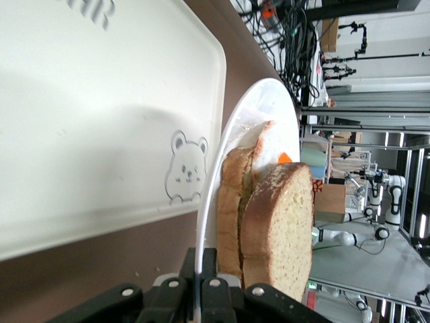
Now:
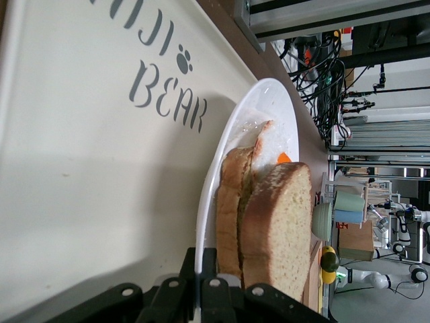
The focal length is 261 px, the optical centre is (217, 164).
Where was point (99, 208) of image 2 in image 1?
out of view
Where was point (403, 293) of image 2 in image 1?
[366, 249]
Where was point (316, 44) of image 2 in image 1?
out of view
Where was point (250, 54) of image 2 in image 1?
out of view
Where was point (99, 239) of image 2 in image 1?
out of view
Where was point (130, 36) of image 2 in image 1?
out of view
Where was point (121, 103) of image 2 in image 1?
out of view
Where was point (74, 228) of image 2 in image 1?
out of view
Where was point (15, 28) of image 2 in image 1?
out of view
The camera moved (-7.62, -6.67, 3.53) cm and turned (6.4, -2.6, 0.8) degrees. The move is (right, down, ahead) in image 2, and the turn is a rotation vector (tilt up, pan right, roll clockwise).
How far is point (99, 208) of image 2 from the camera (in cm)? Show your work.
Same point in image 1: out of view, so can't triangulate
Depth by eye ~ 13.0 cm
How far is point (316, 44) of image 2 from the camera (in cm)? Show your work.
Same point in image 1: out of view, so can't triangulate
Depth by eye ~ 60.8 cm
